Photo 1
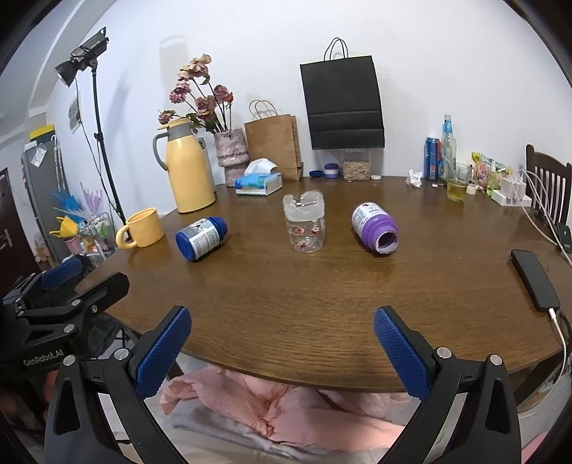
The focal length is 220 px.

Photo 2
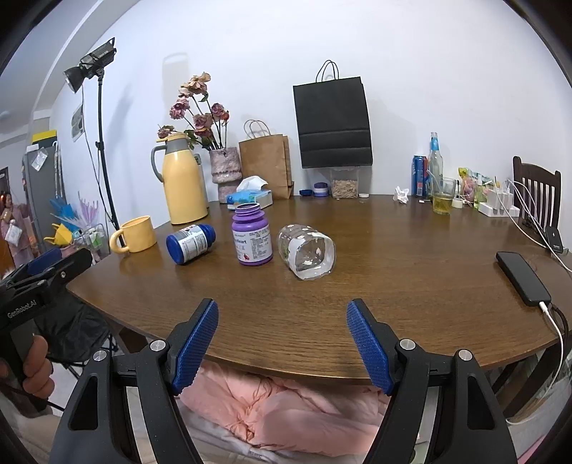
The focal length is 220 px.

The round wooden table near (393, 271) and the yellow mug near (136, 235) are 59.3 centimeters apart.
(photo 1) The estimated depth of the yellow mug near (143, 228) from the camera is 48.4 centimeters.
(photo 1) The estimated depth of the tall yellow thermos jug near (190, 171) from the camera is 63.1 centimeters.
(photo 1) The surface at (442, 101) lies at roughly 53.9 centimeters from the camera.
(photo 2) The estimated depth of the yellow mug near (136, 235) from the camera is 49.1 centimeters.
